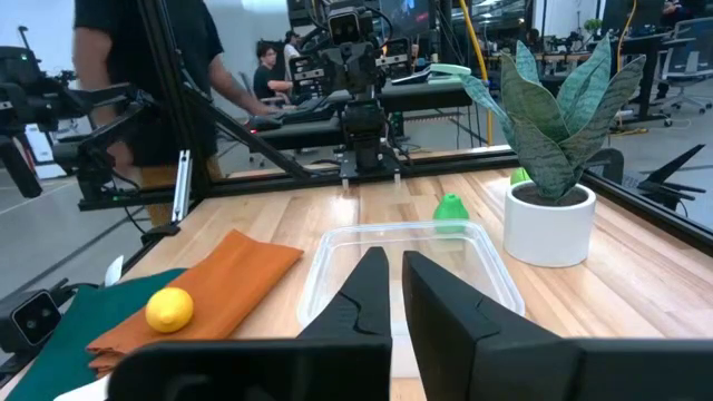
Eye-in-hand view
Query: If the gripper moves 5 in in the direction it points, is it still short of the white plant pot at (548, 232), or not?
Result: Yes
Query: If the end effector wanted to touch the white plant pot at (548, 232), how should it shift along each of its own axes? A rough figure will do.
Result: Right by 8 in / down by 4 in / forward by 10 in
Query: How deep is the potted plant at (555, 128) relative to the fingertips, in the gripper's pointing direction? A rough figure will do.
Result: 10 in
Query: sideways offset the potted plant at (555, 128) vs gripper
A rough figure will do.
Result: Right by 7 in
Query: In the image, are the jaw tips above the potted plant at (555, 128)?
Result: No
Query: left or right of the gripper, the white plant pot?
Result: Right
